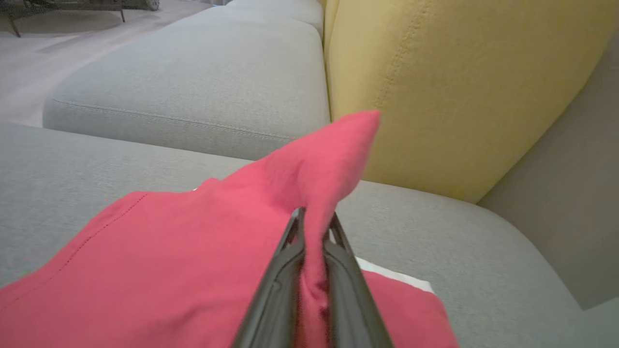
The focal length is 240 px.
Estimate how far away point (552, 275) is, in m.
0.284
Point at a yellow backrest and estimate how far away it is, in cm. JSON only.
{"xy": [471, 68], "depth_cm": 30.5}
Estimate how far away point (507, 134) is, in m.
0.358
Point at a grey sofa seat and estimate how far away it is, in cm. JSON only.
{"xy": [211, 88], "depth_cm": 48.2}
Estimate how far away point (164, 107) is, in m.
0.438
